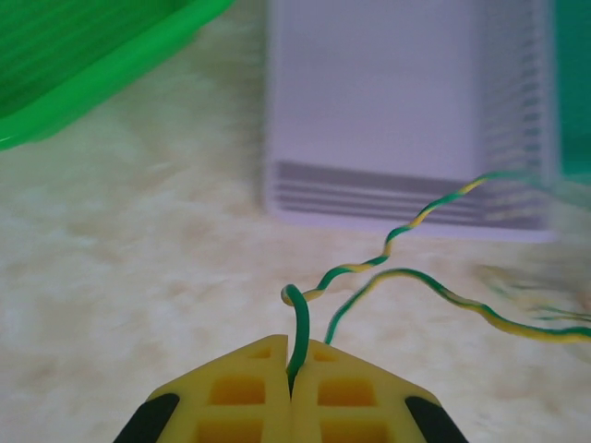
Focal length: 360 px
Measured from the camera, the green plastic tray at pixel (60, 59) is 11.8 inches away.
